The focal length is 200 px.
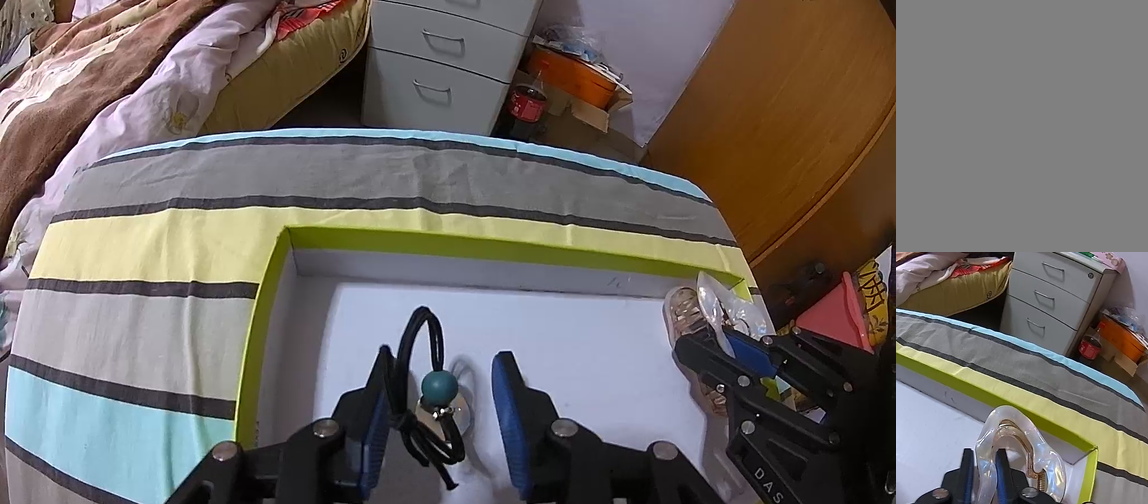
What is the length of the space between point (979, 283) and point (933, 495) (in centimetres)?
85.0

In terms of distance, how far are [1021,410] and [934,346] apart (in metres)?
0.13

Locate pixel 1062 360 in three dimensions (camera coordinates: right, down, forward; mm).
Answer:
(50, -21, 235)

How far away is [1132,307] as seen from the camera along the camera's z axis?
97.1 centimetres

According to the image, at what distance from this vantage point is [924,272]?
1.817 feet

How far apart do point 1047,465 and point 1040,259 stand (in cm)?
83.1

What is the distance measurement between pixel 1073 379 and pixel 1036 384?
0.161 feet

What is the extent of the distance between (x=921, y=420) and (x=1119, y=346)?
1013mm

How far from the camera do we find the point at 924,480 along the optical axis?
0.345 feet

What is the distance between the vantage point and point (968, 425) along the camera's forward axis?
5.64 inches

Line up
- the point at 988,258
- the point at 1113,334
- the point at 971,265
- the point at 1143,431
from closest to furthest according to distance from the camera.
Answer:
the point at 1143,431, the point at 971,265, the point at 988,258, the point at 1113,334

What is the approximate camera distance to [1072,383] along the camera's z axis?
0.21 meters

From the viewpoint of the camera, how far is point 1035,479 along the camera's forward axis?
0.341ft

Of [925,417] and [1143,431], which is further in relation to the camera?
[1143,431]

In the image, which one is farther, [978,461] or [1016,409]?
[1016,409]

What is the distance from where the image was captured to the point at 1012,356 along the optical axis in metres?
0.21

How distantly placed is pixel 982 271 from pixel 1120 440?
829 mm

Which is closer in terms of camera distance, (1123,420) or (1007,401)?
(1007,401)

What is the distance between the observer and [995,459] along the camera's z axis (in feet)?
0.31

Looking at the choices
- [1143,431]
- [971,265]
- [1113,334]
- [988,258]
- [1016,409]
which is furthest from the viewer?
[1113,334]

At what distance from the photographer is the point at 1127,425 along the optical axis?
19.6 centimetres

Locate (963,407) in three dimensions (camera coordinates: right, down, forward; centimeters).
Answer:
(-4.5, 2.3, 14.6)

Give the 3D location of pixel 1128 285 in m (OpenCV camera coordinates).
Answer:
(0.633, -0.542, 0.925)
